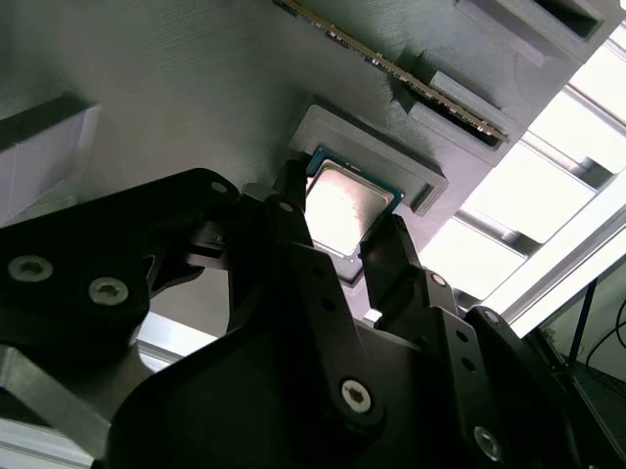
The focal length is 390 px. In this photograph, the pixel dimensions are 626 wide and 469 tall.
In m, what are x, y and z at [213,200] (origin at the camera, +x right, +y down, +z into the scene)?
(-0.026, -0.008, 0.103)

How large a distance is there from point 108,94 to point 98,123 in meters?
0.013

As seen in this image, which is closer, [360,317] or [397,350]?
[397,350]

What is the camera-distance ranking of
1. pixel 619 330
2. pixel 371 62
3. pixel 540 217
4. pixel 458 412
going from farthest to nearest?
1. pixel 619 330
2. pixel 540 217
3. pixel 371 62
4. pixel 458 412

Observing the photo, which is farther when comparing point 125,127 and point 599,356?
point 599,356

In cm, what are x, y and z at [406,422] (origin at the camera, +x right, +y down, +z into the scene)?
(1.7, 3.5, 7.0)

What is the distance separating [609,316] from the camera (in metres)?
1.152

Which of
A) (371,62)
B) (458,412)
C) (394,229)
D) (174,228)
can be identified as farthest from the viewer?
(394,229)

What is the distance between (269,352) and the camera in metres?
0.074

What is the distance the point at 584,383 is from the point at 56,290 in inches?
66.78

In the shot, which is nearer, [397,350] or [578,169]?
[397,350]

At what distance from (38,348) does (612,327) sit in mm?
1502

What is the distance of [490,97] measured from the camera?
5.35 inches

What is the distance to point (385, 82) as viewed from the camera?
0.134 metres

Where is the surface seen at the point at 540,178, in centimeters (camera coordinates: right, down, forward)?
(9.5, -2.3, 16.0)

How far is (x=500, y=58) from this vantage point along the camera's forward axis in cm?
12.9

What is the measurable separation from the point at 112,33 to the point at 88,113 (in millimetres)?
30

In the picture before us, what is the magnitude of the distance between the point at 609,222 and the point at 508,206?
4.8cm

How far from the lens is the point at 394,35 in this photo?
0.127m

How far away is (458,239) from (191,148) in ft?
0.401

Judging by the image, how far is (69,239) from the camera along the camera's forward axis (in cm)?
7.4

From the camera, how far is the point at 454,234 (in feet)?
0.574

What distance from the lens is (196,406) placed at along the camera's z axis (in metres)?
0.058
